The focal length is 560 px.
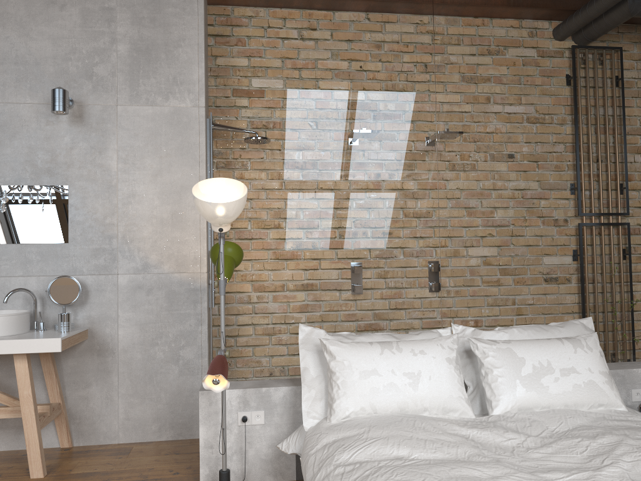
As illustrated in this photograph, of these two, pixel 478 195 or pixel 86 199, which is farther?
pixel 86 199

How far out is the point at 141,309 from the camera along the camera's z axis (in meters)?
3.68

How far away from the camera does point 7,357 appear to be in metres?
3.55

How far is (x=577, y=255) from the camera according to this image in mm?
3458

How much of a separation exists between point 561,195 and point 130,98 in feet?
9.41

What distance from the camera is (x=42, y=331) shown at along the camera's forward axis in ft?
11.2

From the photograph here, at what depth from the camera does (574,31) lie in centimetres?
352

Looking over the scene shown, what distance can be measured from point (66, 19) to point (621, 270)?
13.0 ft

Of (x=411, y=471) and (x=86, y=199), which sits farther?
(x=86, y=199)

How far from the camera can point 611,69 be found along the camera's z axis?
3.55 metres

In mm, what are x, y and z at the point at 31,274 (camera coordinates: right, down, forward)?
(-1869, 221, 3592)

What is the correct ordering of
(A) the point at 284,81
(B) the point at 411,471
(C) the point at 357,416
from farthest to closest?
(A) the point at 284,81 → (C) the point at 357,416 → (B) the point at 411,471

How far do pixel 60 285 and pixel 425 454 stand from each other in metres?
2.51

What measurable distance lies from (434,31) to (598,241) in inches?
65.3

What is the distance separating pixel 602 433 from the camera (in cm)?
232

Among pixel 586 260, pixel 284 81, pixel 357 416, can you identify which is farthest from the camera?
pixel 586 260

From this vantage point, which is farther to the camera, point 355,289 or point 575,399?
point 355,289

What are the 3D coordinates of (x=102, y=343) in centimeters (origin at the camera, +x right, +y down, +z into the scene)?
(-143, 67, 364)

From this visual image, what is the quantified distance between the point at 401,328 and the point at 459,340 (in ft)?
1.18

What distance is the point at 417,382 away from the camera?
2640mm

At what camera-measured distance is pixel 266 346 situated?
3.16m

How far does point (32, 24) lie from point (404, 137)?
255 cm

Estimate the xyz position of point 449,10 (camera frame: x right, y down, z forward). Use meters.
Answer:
(0.79, -1.41, 3.41)
